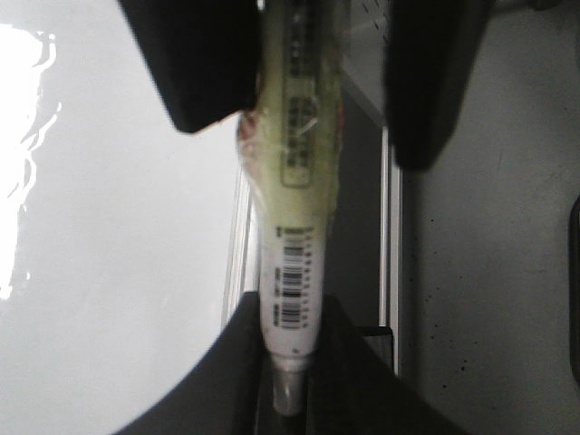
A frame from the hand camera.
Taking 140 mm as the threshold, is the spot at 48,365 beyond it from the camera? Yep
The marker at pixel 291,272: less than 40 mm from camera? Nope
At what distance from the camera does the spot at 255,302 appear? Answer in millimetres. About 102 mm from the camera.
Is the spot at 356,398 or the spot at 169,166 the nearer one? The spot at 356,398, it seems.
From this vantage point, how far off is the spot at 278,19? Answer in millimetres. About 74 mm from the camera.
